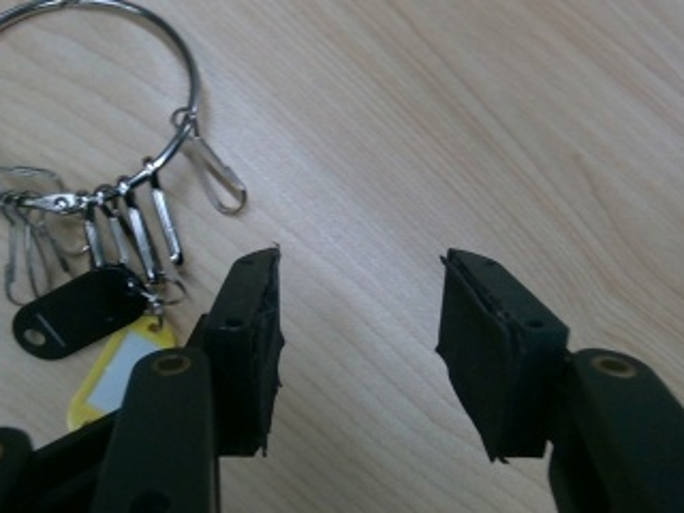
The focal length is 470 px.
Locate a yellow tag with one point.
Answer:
(118, 370)

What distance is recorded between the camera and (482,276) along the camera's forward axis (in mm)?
90

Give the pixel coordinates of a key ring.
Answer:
[63, 97]

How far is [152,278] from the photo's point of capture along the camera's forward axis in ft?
0.522

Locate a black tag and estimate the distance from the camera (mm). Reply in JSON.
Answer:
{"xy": [78, 311], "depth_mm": 150}

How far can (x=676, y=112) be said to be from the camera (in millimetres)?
201

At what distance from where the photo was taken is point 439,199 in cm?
18.0

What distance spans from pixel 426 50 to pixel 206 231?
0.367ft

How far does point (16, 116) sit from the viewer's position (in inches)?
6.22

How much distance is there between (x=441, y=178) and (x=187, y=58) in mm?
105

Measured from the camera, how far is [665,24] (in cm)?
20.5

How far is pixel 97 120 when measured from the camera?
0.163 metres

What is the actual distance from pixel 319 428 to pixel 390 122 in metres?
0.117

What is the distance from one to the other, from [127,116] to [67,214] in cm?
4.1

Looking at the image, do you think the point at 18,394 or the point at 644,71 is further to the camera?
the point at 644,71

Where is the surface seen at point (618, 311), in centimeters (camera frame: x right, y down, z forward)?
(10.9, 2.2, 18.8)

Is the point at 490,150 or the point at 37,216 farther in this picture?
the point at 490,150

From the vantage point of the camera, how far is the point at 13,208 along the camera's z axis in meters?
0.155

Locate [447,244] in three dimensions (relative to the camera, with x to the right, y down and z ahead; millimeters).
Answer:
(40, -4, 179)
